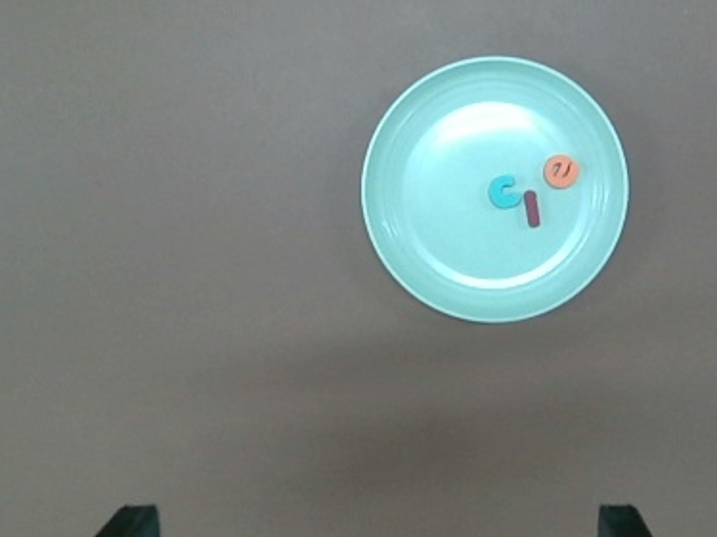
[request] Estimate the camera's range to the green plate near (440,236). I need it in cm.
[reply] about 56.8 cm
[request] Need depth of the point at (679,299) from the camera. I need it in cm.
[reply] about 56.1 cm
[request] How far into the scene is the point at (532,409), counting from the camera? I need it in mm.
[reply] about 585 mm
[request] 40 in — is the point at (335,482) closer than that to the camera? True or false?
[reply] true
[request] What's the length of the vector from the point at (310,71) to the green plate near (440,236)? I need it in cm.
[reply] about 16.1 cm
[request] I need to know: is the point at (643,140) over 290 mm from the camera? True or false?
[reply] true
